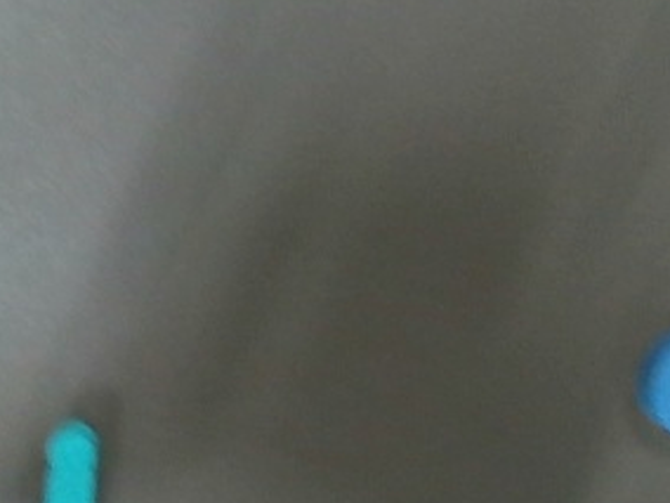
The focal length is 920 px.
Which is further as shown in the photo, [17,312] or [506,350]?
[506,350]

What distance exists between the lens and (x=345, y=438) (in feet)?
0.668

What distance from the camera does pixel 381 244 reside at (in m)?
0.200

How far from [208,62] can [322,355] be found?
0.220 feet

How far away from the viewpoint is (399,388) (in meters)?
0.205

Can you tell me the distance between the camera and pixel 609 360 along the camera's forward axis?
0.707ft

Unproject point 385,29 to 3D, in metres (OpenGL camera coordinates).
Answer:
(0.011, 0.047, -0.195)

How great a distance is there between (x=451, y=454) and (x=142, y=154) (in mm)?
96

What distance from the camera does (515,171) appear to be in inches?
8.08

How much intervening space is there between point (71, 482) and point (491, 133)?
11.6cm

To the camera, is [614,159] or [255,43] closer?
[255,43]

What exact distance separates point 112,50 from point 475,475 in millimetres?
123

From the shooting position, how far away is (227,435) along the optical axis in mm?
198

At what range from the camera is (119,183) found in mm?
186

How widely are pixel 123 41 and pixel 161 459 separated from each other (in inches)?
3.48

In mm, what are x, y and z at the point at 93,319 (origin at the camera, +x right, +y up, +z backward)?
(-51, -14, -188)

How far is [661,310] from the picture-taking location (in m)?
0.217

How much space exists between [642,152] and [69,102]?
127 mm

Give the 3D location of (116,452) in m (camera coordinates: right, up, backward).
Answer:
(-0.047, -0.043, -0.193)

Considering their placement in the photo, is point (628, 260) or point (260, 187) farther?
point (628, 260)

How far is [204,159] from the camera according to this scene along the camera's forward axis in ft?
0.622
